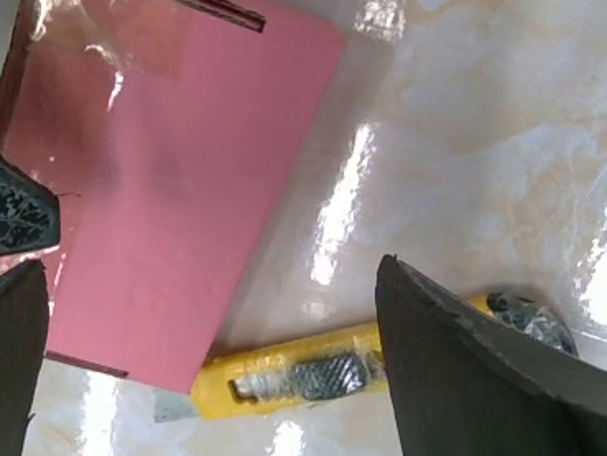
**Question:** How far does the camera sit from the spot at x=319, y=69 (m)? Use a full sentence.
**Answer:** From where the picture was taken, the spot at x=319, y=69 is about 0.176 m away.

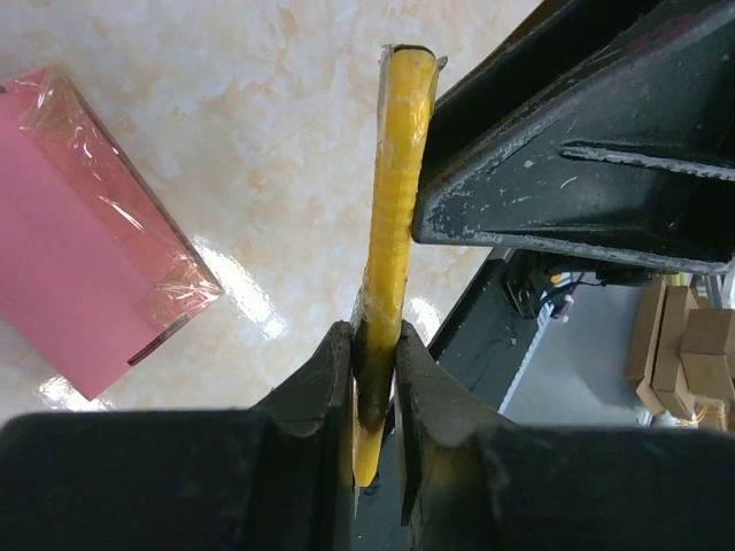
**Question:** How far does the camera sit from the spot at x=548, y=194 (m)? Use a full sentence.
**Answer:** From where the picture was taken, the spot at x=548, y=194 is about 0.099 m away.

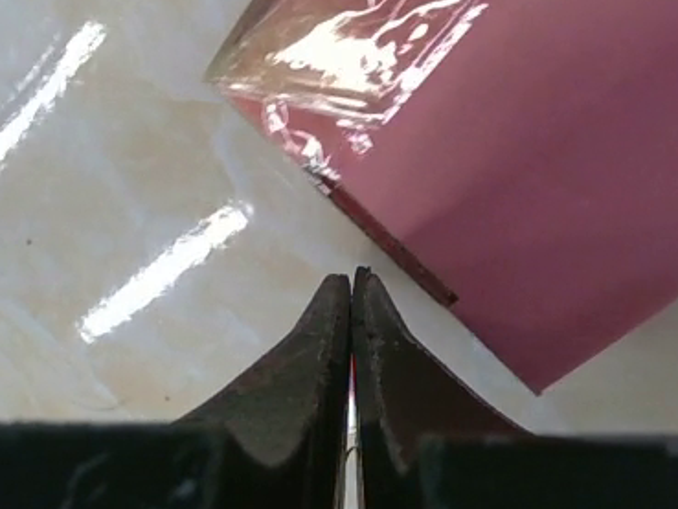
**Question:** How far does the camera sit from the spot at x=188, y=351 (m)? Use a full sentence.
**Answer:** From where the picture was taken, the spot at x=188, y=351 is about 0.194 m away.

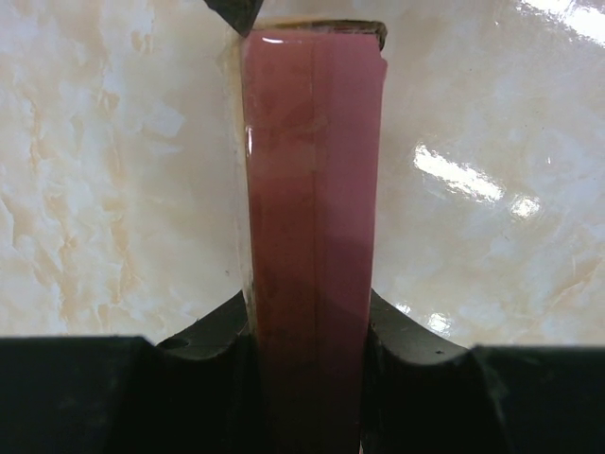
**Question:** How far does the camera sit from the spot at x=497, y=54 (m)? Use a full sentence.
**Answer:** From where the picture was taken, the spot at x=497, y=54 is about 0.127 m away.

